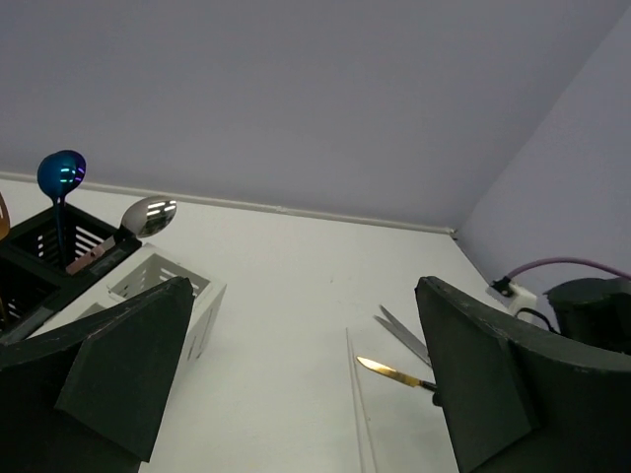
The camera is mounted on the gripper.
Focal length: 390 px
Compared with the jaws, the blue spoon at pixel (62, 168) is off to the left.
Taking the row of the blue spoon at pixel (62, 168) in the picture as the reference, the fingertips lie below it.
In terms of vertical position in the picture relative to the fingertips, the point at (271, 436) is further down.
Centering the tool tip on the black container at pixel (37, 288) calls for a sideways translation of 10.6 inches to the left.
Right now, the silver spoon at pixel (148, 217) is 13.8 inches from the gripper tips.
